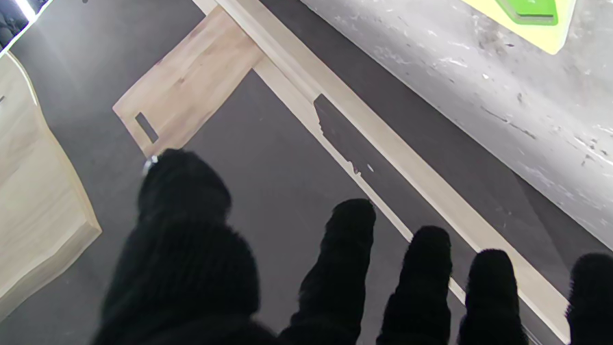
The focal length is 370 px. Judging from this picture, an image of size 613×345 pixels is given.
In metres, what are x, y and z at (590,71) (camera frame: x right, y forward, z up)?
(0.146, 0.175, 0.052)

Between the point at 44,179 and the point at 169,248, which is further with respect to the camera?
the point at 44,179

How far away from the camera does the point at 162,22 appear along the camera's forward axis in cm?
71.5

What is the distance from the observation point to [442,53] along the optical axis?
298 millimetres

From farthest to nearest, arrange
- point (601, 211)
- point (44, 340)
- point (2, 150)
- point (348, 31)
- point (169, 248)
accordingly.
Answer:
point (2, 150), point (44, 340), point (348, 31), point (601, 211), point (169, 248)

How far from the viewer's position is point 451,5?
235mm

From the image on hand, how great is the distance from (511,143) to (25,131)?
82.3 cm

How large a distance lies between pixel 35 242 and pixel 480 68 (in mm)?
734

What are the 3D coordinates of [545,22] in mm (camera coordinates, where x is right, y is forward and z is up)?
(119, 173, 75)

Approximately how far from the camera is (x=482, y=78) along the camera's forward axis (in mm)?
275

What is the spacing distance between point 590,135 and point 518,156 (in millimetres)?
121

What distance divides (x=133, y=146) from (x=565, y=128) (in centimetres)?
63.0

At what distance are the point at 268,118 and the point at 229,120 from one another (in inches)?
2.60

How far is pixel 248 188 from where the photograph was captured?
579 millimetres

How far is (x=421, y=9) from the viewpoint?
0.271m

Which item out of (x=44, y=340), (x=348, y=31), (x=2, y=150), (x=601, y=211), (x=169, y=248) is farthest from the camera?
(x=2, y=150)

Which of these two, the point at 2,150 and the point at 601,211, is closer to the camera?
the point at 601,211

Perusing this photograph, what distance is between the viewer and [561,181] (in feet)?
0.977

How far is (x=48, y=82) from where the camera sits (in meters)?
0.778

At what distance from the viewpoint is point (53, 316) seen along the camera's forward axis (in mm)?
633

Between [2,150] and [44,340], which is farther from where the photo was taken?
[2,150]

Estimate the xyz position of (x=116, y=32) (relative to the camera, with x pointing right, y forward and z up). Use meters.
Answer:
(-0.342, 0.749, 0.256)

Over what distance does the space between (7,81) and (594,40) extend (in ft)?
3.198
